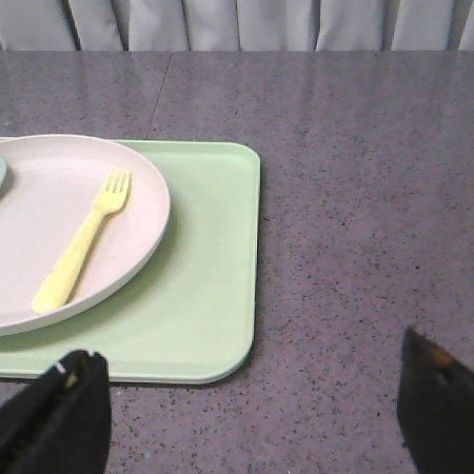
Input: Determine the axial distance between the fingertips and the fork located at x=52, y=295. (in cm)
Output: 23.0
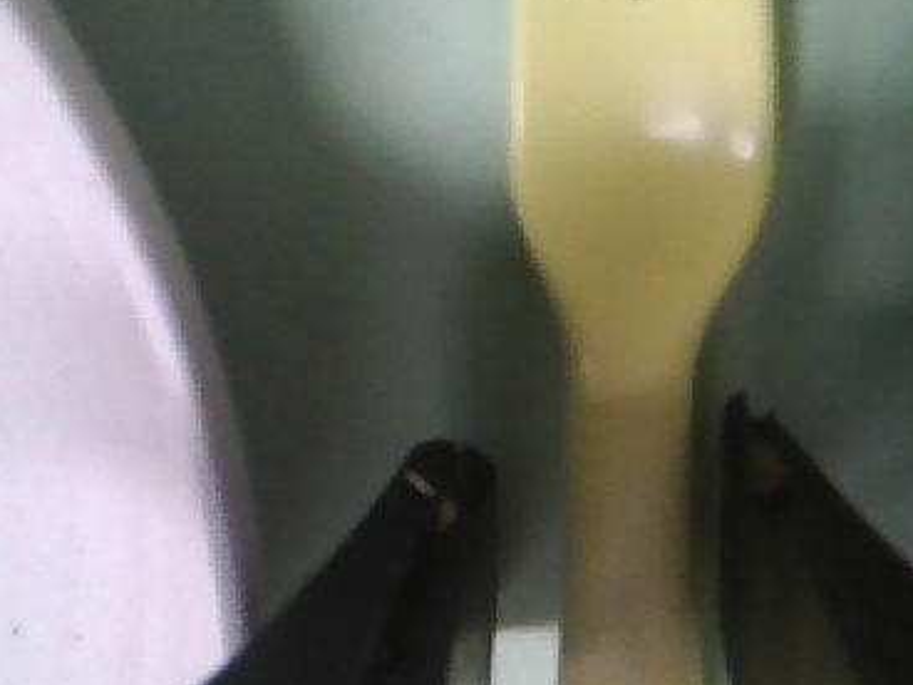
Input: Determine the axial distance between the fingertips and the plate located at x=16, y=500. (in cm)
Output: 1.9
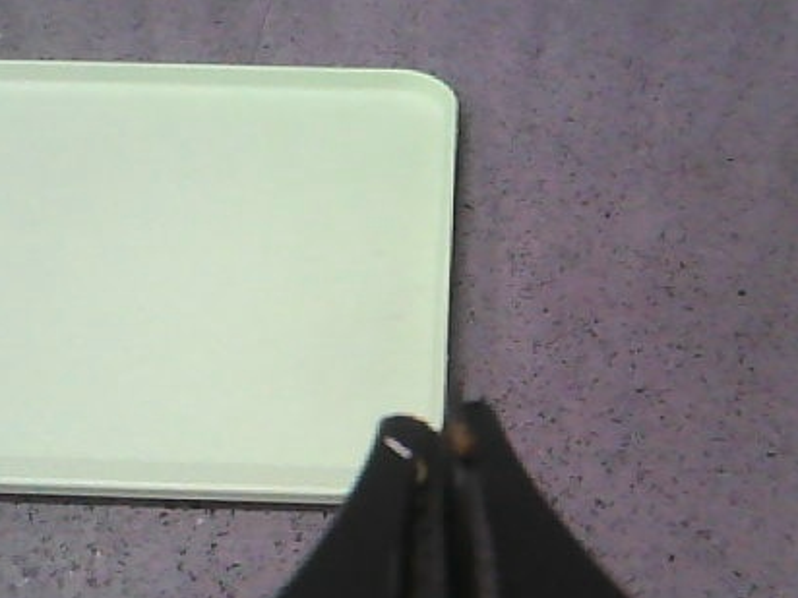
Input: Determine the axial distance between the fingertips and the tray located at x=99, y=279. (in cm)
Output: 26.8
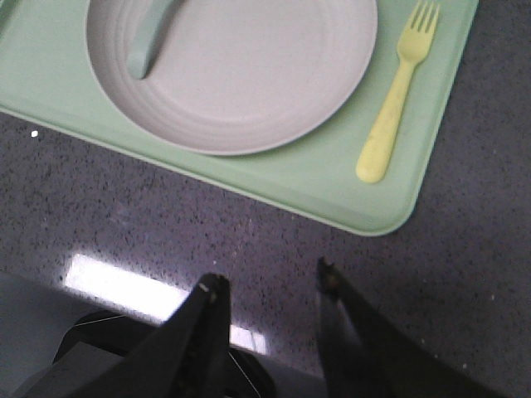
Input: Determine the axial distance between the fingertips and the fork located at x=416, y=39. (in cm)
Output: 25.9
